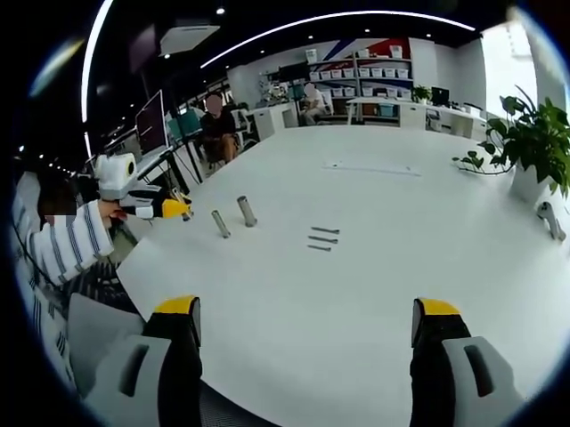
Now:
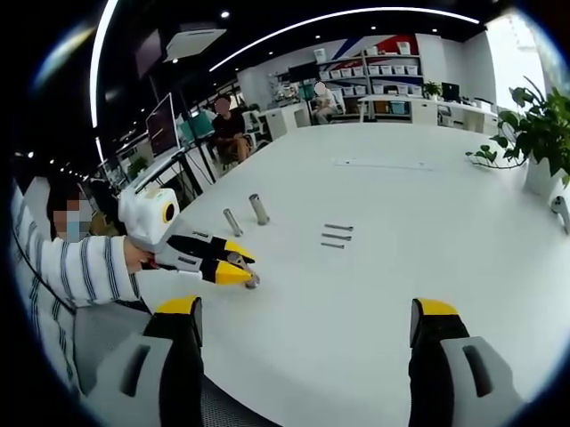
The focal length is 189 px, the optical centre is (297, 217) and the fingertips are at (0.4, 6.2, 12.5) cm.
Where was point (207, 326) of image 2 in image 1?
[201, 328]
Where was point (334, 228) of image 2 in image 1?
[320, 231]
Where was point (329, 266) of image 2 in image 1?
[316, 268]
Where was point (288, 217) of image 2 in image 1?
[275, 219]
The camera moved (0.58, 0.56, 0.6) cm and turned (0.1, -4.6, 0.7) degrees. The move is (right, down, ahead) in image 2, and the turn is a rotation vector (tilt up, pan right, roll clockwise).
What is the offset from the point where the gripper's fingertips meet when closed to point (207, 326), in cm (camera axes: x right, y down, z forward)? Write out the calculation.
Same point in image 1: (201, 328)
Lens distortion: too large to triangulate
Depth ≈ 21.8 cm
Right of the camera ≈ -13.0 cm
Down from the camera ≈ 16.0 cm
Offset = (right, down, depth) − fingertips = (-13.0, 16.0, 21.8) − (0.4, 6.2, 12.5) = (-13.4, 9.8, 9.3) cm
Would the fingertips close on that exact spot? no
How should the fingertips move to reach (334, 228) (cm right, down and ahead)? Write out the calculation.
Same point in image 1: (320, 231)
Lens distortion: small
Corrected for the turn = (320, 231) rotated by (-0.1, 4.6, -0.7) degrees = (336, 231)
Parallax in y = 231 − 228 = 3 px, too small to triangulate
Depth ≈ 32.4 cm
Right of the camera ≈ 6.5 cm
Down from the camera ≈ 2.0 cm
Offset = (right, down, depth) − fingertips = (6.5, 2.0, 32.4) − (0.4, 6.2, 12.5) = (6.1, -4.2, 19.9) cm
Would the fingertips close on that exact spot? no
